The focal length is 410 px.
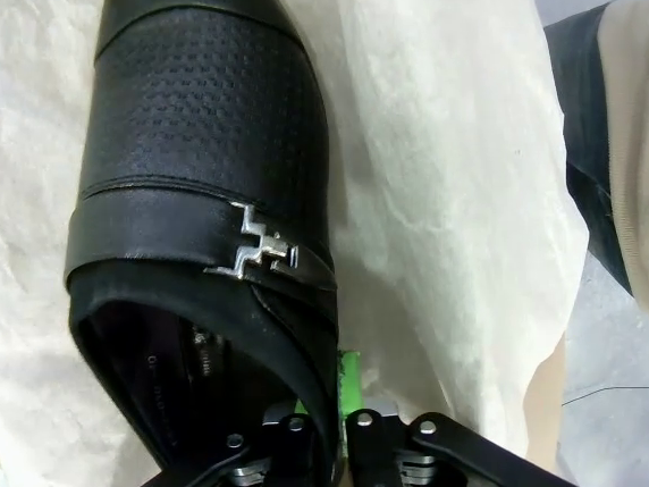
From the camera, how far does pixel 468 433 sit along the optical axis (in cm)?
9.5

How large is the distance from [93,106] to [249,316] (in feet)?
0.28

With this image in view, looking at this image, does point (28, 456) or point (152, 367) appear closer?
point (152, 367)

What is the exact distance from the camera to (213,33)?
112mm

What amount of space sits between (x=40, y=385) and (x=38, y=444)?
0.03 m

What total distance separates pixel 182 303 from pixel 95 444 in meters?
0.14

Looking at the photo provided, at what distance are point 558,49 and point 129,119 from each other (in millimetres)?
399

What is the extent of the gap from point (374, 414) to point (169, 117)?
0.323 ft

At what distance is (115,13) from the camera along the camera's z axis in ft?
0.38

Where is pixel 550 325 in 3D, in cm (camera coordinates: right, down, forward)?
(13.2, 4.8, 21.4)

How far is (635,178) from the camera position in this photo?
25.3cm

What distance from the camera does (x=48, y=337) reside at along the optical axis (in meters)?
0.15

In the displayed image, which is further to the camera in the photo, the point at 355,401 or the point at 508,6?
the point at 508,6

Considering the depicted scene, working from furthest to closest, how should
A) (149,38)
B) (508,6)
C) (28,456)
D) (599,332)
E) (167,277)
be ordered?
1. (599,332)
2. (508,6)
3. (28,456)
4. (149,38)
5. (167,277)

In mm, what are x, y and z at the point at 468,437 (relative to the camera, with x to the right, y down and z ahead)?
(36, 49, 93)

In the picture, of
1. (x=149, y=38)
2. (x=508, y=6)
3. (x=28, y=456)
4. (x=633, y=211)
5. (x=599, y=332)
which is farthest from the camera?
(x=599, y=332)

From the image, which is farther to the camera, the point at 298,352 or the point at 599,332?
the point at 599,332

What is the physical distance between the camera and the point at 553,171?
0.658ft

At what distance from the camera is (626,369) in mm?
1161

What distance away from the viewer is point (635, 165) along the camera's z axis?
9.89 inches

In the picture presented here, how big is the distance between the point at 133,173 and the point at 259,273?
1.66 inches

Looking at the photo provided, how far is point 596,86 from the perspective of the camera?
11.45 inches

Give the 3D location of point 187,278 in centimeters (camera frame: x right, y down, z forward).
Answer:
(-3.1, 0.8, 9.1)
